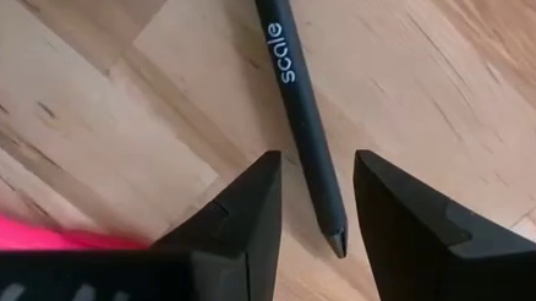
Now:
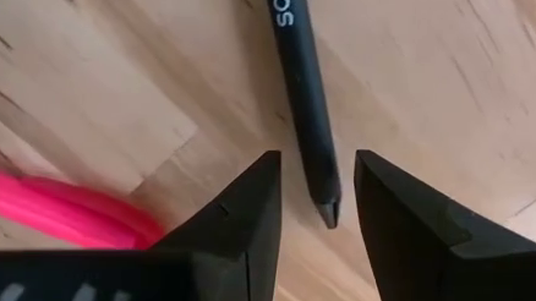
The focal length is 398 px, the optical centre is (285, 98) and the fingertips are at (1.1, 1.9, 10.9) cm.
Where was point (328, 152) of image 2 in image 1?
[333, 188]
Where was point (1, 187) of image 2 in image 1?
[43, 241]
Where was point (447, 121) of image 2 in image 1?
[433, 153]
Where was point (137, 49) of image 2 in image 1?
[164, 110]
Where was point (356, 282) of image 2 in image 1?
out of view
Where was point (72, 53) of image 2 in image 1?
[108, 117]
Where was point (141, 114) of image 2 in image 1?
[168, 167]
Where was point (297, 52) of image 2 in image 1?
[300, 102]
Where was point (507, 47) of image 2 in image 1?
[475, 84]
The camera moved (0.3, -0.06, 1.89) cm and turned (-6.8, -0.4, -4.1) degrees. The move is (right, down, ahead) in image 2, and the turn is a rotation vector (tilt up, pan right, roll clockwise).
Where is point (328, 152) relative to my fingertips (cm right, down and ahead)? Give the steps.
Match in image 1: (333, 188)
Lens distortion: small
With the camera's turn undone = (333, 188) rotated by (6.8, 0.4, 4.1) degrees = (330, 143)
Shift in y = 143 - 152 = -9 px, too small to triangulate
Depth by eye ~ 11.3 cm
Right of the camera = (x - centre x) * depth / focal length = (328 - 285) * 11.3 / 398 = 1.2 cm
Down from the camera = (y - centre y) * depth / focal length = (152 - 98) * 11.3 / 398 = 1.5 cm
From the fingertips = (right, down, depth) - fingertips = (1.2, 1.5, 11.3) - (1.1, 1.9, 10.9) = (0.1, -0.4, 0.4) cm
Is that point where the fingertips would close? yes
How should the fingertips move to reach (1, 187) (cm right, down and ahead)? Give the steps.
Match in image 1: (43, 241)
Lens distortion: small
With the camera's turn undone = (43, 241) rotated by (6.8, 0.4, 4.1) degrees = (47, 173)
Shift in x = 47 - 1 = 46 px
Pixels from centre = 47 - 285 = -238 px
Depth = (focal length * move right - pixels from centre * move ahead) / shift = (398 * 0.3 - (-238) * 1.89) / 46 = (119.4 - (-449.82)) / 46 = 569.22 / 46 = 12.4 cm
Right of the camera ~ -9.0 cm
Down from the camera ~ 2.8 cm
From the fingertips = (right, down, depth) - fingertips = (-9.0, 2.8, 12.4) - (1.1, 1.9, 10.9) = (-10.1, 0.9, 1.5) cm
Is that point where the fingertips would close? no
